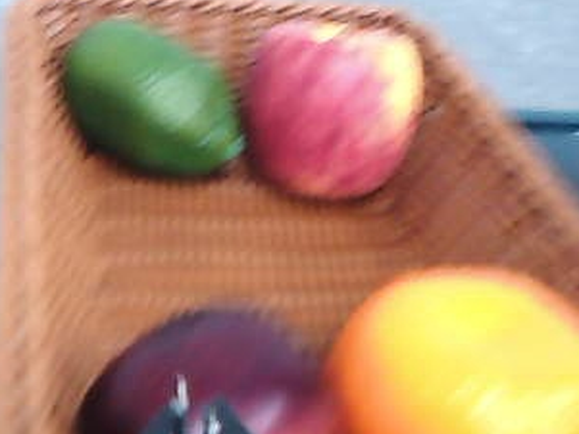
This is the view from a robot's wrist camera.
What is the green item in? The green item is in a brown basket.
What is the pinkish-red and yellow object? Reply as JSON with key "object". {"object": "apple"}
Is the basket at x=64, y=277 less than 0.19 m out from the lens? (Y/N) N
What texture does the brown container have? woven, ribbed
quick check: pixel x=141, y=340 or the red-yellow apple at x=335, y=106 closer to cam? Between pixel x=141, y=340 and the red-yellow apple at x=335, y=106, the one more in the foreground is pixel x=141, y=340.
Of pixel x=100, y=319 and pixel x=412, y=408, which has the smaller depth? Between pixel x=100, y=319 and pixel x=412, y=408, the one that comes first in depth is pixel x=412, y=408.
